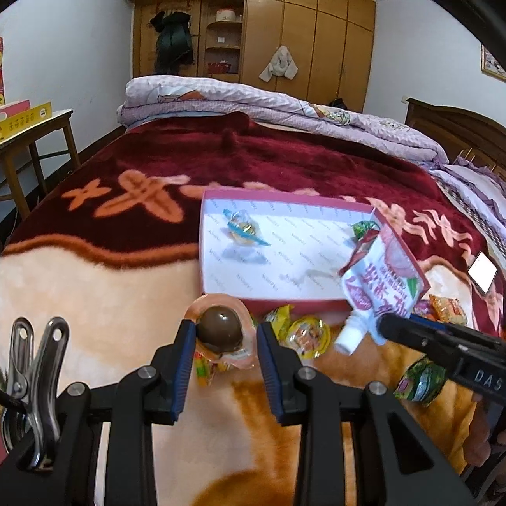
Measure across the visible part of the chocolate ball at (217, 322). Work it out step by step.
True span ~ 2.5 cm
Edge pixels: (215, 305), (222, 352)
Apparent span = sqrt((222 - 215)**2 + (352 - 305)**2) = 48 px
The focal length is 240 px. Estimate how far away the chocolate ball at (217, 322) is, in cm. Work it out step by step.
Distance = focal length * true span / apparent span = 240 * 2.5 / 48 = 12.5 cm
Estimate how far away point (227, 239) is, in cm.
28.4
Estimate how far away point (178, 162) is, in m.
0.439
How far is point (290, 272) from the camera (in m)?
0.254
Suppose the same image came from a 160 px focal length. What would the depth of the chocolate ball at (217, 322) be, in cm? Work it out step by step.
Distance = focal length * true span / apparent span = 160 * 2.5 / 48 = 8.3 cm
